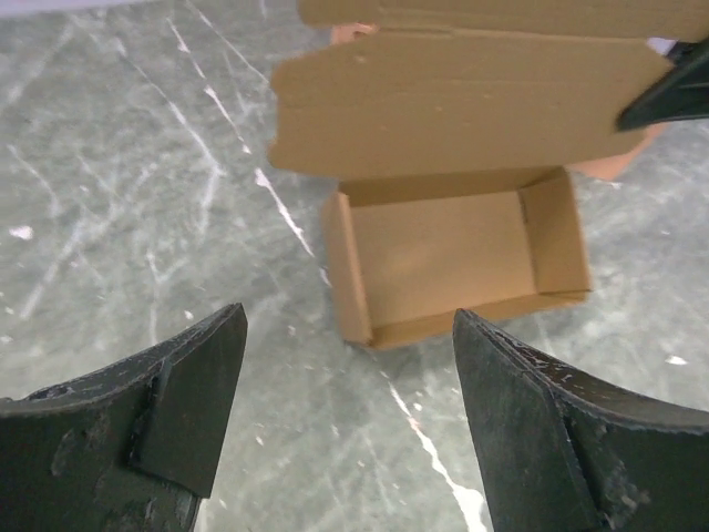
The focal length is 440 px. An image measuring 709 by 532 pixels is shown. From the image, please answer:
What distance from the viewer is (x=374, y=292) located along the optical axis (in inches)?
12.24

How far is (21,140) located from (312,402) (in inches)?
12.42

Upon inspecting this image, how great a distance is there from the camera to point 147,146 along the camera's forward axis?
14.45 inches

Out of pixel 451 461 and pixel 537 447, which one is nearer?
pixel 537 447

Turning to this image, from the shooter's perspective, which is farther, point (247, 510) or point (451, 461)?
point (451, 461)

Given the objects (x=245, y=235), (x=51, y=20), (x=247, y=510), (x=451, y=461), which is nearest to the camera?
(x=247, y=510)

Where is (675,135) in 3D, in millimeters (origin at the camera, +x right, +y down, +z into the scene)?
(399, -165, 531)

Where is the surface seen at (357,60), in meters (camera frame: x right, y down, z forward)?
(0.002, -0.090, 0.187)

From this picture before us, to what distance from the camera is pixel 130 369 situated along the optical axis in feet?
0.305

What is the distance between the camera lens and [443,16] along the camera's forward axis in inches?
7.24

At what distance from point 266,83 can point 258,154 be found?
0.100 meters

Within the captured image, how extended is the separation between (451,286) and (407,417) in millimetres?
102

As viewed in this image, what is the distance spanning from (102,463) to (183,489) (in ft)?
0.126

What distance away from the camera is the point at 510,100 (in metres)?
0.238

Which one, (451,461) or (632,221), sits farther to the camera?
(632,221)

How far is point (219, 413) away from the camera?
0.127m

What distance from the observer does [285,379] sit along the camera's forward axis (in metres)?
0.286

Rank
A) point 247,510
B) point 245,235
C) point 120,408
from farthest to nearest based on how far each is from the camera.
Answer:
1. point 245,235
2. point 247,510
3. point 120,408

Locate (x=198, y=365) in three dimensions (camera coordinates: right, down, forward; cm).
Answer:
(-4.0, 2.5, 11.1)

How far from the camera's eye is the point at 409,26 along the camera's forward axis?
0.596 feet

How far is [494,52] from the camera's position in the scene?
20.9 centimetres

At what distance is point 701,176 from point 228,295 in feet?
1.775

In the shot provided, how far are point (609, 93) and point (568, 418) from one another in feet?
0.858
